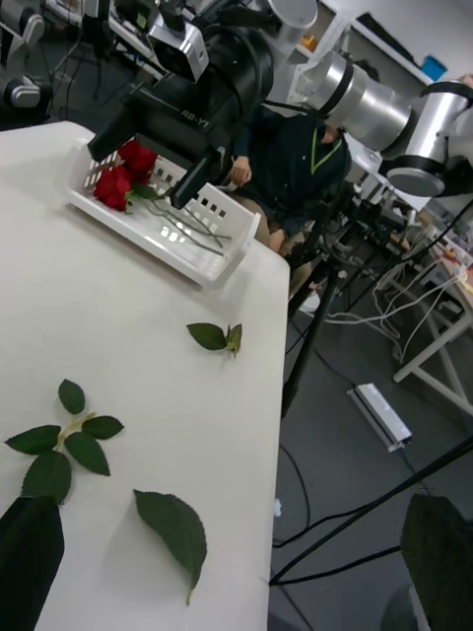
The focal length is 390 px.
Please tell me the depth of pixel column 72, row 63 as seen from the camera.

377 centimeters.

Kindly provide the distance between pixel column 385, row 437 and pixel column 394, row 445.

6 centimeters.

Pixel column 394, row 445 is it farther from camera than pixel column 372, row 40? (yes/no)

No.

